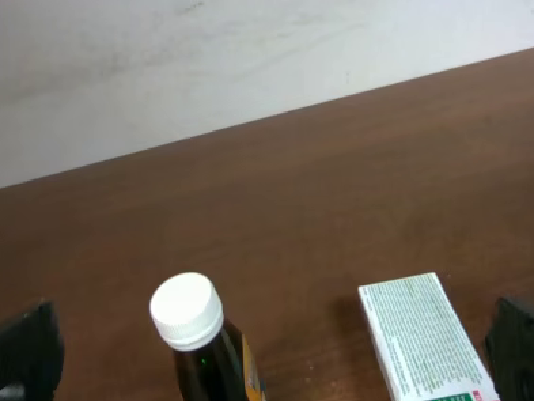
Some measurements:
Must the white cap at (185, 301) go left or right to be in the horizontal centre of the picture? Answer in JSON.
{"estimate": "right"}
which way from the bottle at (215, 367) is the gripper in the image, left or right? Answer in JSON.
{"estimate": "right"}
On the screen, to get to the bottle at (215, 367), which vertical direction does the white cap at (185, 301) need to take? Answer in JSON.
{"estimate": "down"}
